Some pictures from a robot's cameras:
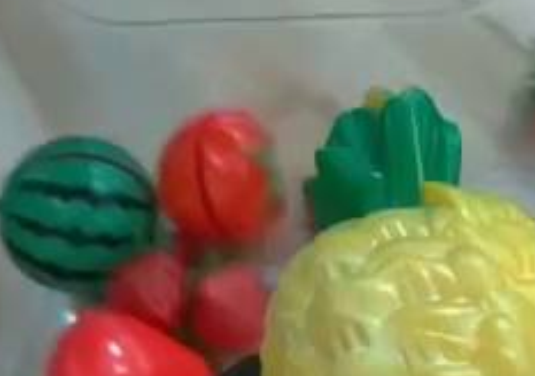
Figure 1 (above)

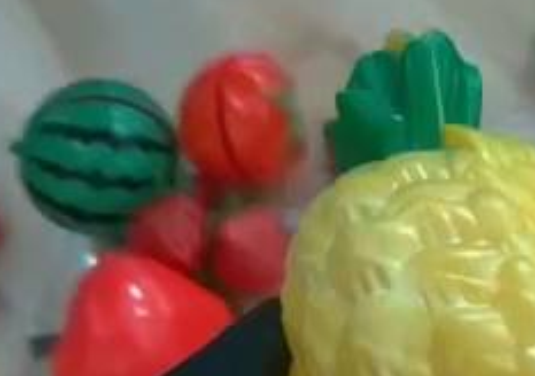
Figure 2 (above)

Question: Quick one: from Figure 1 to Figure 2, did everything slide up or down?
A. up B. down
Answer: A.

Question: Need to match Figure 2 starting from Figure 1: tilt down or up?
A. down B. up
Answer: A.

